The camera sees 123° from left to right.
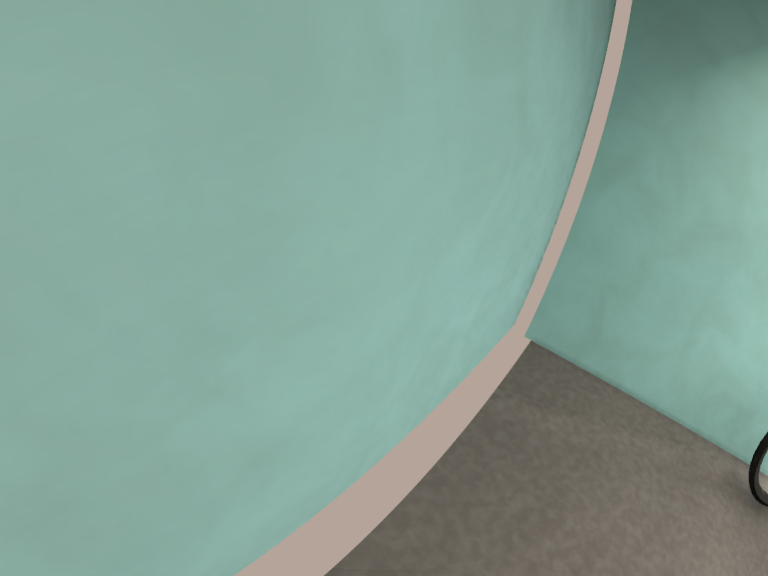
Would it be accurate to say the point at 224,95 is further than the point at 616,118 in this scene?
No

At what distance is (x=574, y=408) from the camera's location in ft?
5.058

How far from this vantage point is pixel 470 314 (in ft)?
3.736

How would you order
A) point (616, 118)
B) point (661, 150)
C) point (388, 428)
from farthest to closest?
point (616, 118)
point (661, 150)
point (388, 428)

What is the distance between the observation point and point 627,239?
1570 millimetres

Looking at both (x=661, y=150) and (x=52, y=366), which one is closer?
(x=52, y=366)

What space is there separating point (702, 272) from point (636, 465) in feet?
3.364

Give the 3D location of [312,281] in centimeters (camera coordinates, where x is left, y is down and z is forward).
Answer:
(8.9, -0.8, 44.3)

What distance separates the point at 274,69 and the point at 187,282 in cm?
20.7

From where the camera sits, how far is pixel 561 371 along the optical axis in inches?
71.42

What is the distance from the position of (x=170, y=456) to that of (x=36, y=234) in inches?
12.33

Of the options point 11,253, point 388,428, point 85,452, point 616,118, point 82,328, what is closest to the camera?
point 11,253

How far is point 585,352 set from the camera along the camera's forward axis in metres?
1.851

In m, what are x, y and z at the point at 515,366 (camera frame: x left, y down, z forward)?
(-0.694, 0.414, 1.776)

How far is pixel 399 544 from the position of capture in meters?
0.847

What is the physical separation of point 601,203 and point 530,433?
1.213 m

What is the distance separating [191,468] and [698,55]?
241.4cm

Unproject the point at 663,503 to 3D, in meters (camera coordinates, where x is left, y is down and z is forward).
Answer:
(-1.216, 0.938, 1.020)

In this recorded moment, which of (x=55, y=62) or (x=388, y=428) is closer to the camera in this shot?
(x=55, y=62)

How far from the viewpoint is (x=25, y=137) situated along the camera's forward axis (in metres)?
0.131

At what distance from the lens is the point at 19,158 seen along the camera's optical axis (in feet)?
0.438

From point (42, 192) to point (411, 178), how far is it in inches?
18.04

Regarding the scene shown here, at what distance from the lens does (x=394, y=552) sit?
0.821 metres
